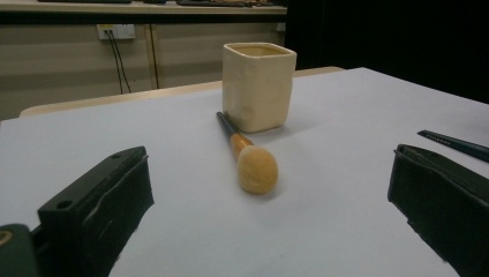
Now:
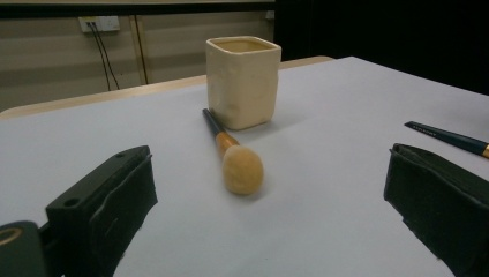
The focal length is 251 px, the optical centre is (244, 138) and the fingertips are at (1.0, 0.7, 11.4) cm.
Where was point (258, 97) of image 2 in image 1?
[273, 101]
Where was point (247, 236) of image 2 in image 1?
[262, 233]
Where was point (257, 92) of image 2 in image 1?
[272, 96]
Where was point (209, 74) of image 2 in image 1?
[225, 77]
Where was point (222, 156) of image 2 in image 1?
[237, 156]
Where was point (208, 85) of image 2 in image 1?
[223, 89]
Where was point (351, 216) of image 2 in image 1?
[363, 217]
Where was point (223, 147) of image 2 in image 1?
[237, 147]
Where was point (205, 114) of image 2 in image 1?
[219, 117]
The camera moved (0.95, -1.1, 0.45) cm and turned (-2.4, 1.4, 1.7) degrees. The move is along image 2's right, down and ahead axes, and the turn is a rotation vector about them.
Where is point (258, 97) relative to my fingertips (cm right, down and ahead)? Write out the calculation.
Match in image 1: (273, 101)
Lens distortion: small
Without the rotation = (273, 101) rotated by (2.4, -1.4, -1.7) degrees = (266, 90)
Disparity in x = 266 - 258 = 8 px, too small to triangulate
Depth ≈ 33.2 cm
Right of the camera = (x - centre x) · depth / focal length = (258 - 244) · 33.2 / 251 = 1.9 cm
Down from the camera = (y - centre y) · depth / focal length = (97 - 138) · 33.2 / 251 = -5.4 cm
Offset = (right, down, depth) - fingertips = (1.9, -5.4, 33.2) - (1.0, 0.7, 11.4) = (0.9, -6.1, 21.8) cm
Between the fingers? no
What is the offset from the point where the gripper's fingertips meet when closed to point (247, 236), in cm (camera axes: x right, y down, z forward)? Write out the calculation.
Match in image 1: (262, 233)
Lens distortion: small
Without the rotation = (262, 233) rotated by (2.4, -1.4, -1.7) degrees = (258, 221)
Disparity in y = 221 - 236 = -15 px
Pixels from centre = 221 - 138 = 83 px
Depth = (focal length · move down - pixels from centre · move ahead) / disparity = (251 · (-1.1) - 83 · 0.45) / (-15) = (-276.1 - 37.35) / (-15) = -313.45 / (-15) = 20.9 cm
Right of the camera = (x - centre x) · depth / focal length = (247 - 244) · 20.9 / 251 = 0.2 cm
Down from the camera = (y - centre y) · depth / focal length = (236 - 138) · 20.9 / 251 = 8.2 cm
Offset = (right, down, depth) - fingertips = (0.2, 8.2, 20.9) - (1.0, 0.7, 11.4) = (-0.8, 7.5, 9.5) cm
Between the fingers? no
